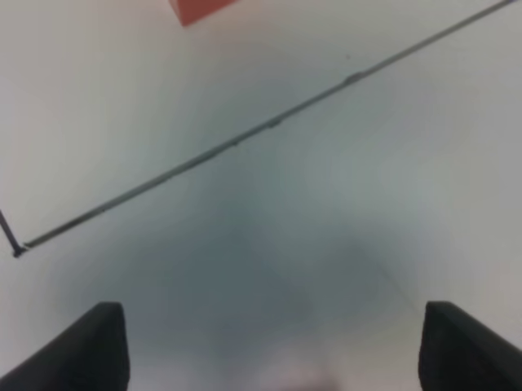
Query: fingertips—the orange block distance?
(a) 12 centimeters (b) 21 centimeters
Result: (a) 12 centimeters
